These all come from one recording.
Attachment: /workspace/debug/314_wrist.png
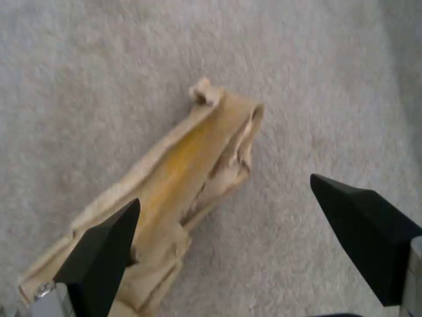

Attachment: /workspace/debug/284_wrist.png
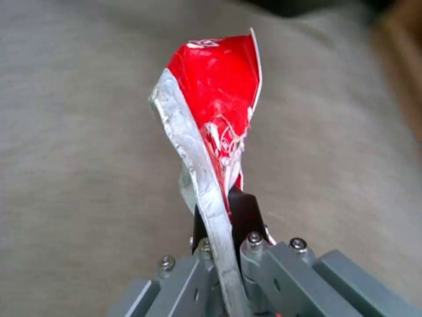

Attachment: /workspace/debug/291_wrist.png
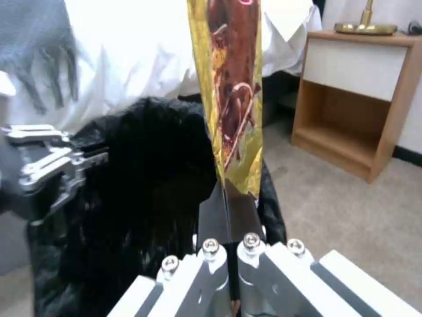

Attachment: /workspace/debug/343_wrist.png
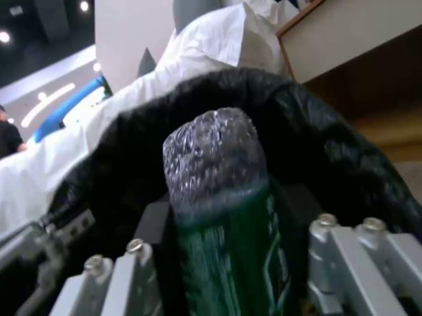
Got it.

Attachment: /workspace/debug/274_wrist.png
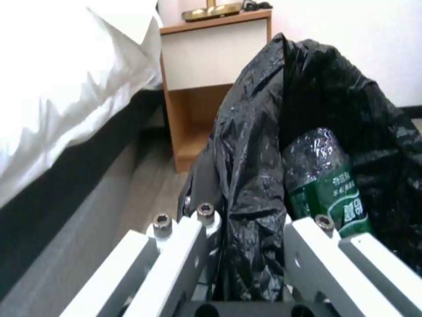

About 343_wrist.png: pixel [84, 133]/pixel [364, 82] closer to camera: pixel [84, 133]
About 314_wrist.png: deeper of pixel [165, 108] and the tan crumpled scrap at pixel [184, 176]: pixel [165, 108]
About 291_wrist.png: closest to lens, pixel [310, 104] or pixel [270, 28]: pixel [270, 28]
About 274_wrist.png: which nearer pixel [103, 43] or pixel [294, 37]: pixel [103, 43]
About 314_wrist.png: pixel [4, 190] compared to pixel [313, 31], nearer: pixel [4, 190]
